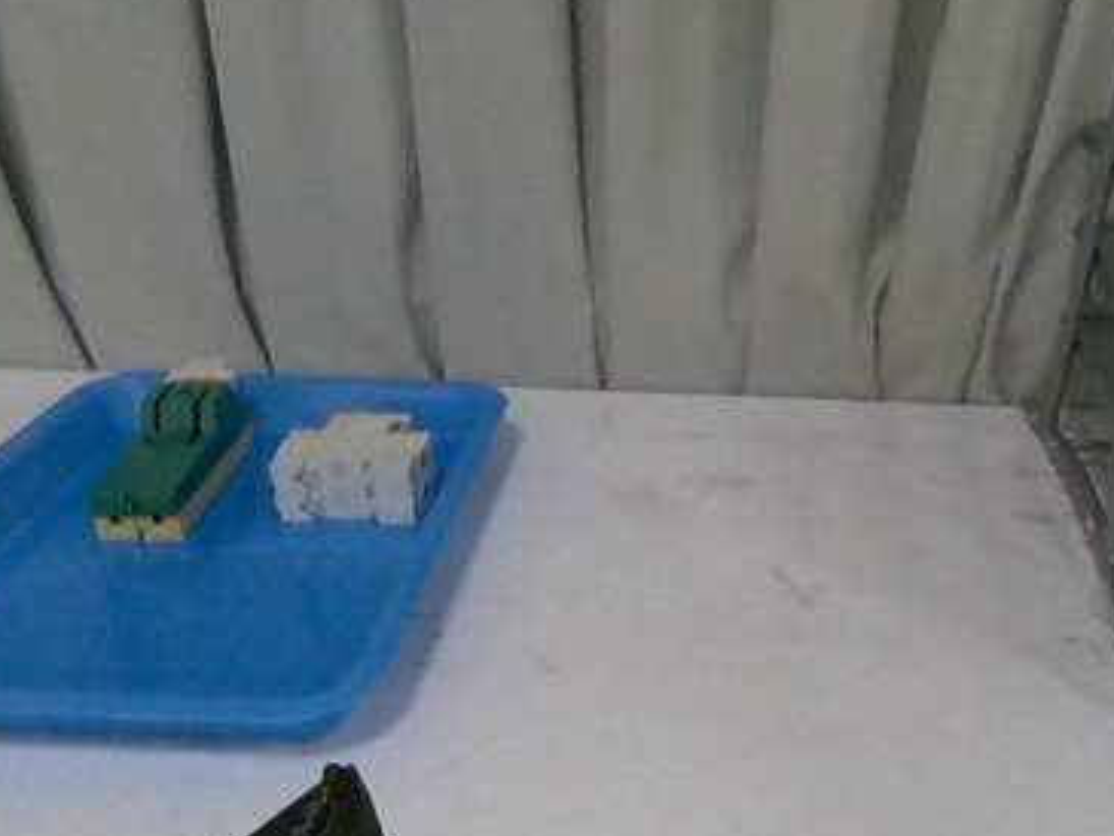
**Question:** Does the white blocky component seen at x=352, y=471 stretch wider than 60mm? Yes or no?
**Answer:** Yes

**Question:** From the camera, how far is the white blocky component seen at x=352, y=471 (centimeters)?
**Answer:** It's roughly 65.2cm from the lens.

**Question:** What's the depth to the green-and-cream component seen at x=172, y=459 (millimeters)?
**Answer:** About 665mm from the camera.

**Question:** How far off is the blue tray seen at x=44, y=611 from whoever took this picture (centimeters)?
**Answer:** It's roughly 58.0cm from the lens.

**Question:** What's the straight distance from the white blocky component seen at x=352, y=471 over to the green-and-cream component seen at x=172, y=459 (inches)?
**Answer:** I'd say 4.1in.

